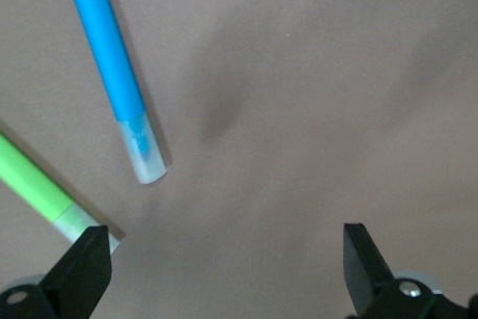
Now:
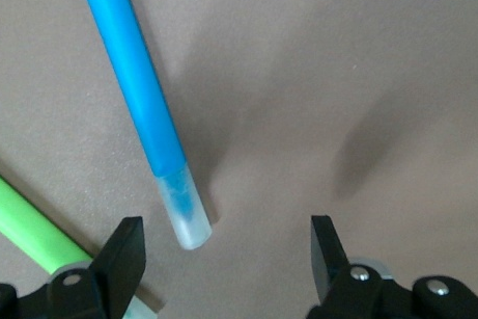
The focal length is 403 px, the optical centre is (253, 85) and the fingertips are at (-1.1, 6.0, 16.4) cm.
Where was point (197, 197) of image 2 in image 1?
[153, 139]
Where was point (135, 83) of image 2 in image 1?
[102, 42]
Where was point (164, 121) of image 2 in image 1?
[127, 76]
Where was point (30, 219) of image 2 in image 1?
[11, 156]
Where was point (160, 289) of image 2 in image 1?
[121, 220]
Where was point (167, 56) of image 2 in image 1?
[131, 20]
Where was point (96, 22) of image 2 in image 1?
out of view
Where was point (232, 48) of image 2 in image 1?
[187, 16]
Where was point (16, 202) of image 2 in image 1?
out of view
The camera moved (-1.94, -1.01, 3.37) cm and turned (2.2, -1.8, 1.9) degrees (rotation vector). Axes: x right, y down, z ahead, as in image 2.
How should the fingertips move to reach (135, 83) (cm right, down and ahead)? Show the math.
Same point in image 1: (102, 42)
Lens distortion: small
Without the rotation = (102, 42) rotated by (-2.2, 1.8, -1.9) degrees = (116, 63)
Parallax in y = 63 - 83 = -20 px
Pixels from centre = 63 - 85 = -22 px
Depth = (focal length × move down - pixels from centre × move ahead) / parallax = (403 × (-1.01) - (-22) × 3.37) / (-20) = (-407.03 - (-74.14)) / (-20) = -332.89 / (-20) = 16.6 cm
Right of the camera = (x - centre x) × depth / focal length = (135 - 253) × 16.6 / 403 = -4.9 cm
Down from the camera = (y - centre y) × depth / focal length = (83 - 85) × 16.6 / 403 = -0.1 cm
From the fingertips = (right, down, depth) - fingertips = (-4.9, -0.1, 16.6) - (-1.1, 6.0, 16.4) = (-3.8, -6.1, 0.2) cm
Between the fingers? no
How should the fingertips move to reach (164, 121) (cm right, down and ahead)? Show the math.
Same point in image 1: (127, 76)
Lens distortion: small
Without the rotation = (127, 76) rotated by (-2.2, 1.8, -1.9) degrees = (141, 95)
Parallax in y = 95 - 121 = -26 px
Pixels from centre = 95 - 85 = 10 px
Depth = (focal length × move down - pixels from centre × move ahead) / parallax = (403 × (-1.01) - 10 × 3.37) / (-26) = (-407.03 - 33.7) / (-26) = -440.73 / (-26) = 17.0 cm
Right of the camera = (x - centre x) × depth / focal length = (164 - 253) × 17.0 / 403 = -3.8 cm
Down from the camera = (y - centre y) × depth / focal length = (121 - 85) × 17.0 / 403 = 1.5 cm
From the fingertips = (right, down, depth) - fingertips = (-3.8, 1.5, 17.0) - (-1.1, 6.0, 16.4) = (-2.7, -4.5, 0.6) cm
Between the fingers? no
